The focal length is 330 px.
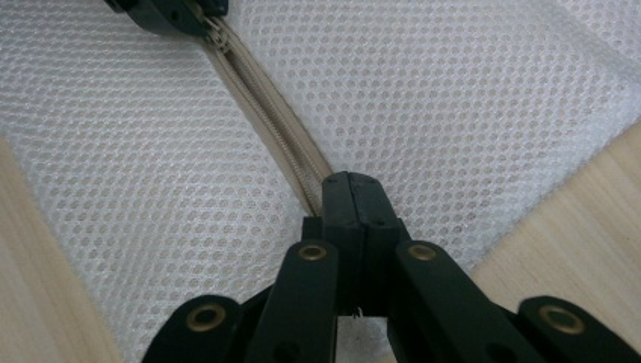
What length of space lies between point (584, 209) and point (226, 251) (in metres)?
0.129

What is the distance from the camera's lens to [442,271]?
6.4 cm

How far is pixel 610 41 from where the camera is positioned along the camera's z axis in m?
0.134

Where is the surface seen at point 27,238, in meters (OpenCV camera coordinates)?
(-0.104, 0.020, 0.116)

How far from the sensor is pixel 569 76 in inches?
5.16

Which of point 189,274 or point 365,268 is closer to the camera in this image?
point 365,268

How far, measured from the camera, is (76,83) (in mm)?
133

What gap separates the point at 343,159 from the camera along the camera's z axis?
0.126 metres

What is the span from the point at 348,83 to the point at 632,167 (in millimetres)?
110

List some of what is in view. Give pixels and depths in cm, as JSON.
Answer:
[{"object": "zipper", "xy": [263, 106], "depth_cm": 13.0}]

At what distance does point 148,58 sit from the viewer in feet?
0.445

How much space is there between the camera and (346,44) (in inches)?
5.29

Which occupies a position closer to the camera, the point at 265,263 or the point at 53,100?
the point at 265,263

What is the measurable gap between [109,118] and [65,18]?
0.052m

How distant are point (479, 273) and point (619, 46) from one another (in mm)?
110

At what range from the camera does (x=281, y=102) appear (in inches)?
5.11

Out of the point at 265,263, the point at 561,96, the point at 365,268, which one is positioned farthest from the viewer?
the point at 561,96

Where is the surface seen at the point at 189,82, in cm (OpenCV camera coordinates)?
(-5.3, -4.0, 13.3)
